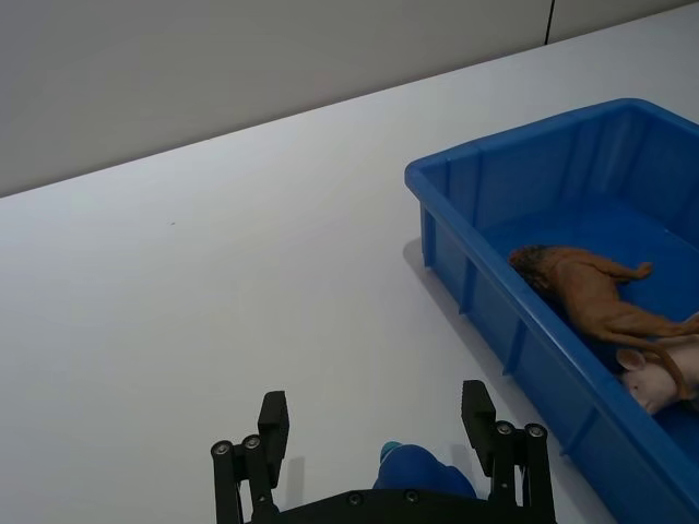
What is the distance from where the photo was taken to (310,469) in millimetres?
207

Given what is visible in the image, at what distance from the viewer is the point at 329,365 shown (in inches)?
9.76

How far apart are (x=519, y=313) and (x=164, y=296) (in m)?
0.225

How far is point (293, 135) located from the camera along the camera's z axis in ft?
1.424

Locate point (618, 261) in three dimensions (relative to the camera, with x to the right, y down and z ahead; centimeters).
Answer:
(17.2, 0.4, 27.5)

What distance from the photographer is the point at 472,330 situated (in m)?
0.256

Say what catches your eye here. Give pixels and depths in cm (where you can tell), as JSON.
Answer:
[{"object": "white table", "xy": [220, 284], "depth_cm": 29.4}, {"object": "box", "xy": [481, 180], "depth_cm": 26.8}, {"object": "brown doll", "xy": [654, 377], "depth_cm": 19.6}, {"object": "bright-blue doll", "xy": [410, 471]}]

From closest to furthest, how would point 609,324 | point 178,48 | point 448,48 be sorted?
point 609,324
point 178,48
point 448,48

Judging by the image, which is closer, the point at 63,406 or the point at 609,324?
the point at 609,324

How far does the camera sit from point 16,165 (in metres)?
0.393

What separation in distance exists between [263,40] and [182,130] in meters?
0.121

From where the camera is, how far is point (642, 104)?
27.8 cm

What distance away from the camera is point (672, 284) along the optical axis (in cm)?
25.9

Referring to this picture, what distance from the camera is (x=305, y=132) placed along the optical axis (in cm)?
43.8

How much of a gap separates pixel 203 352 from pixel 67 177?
0.928ft

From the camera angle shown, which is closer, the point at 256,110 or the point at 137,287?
the point at 137,287

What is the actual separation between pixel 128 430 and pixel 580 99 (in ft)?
1.610

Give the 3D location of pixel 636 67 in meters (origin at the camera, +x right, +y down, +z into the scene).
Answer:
(0.328, -0.217, 0.490)
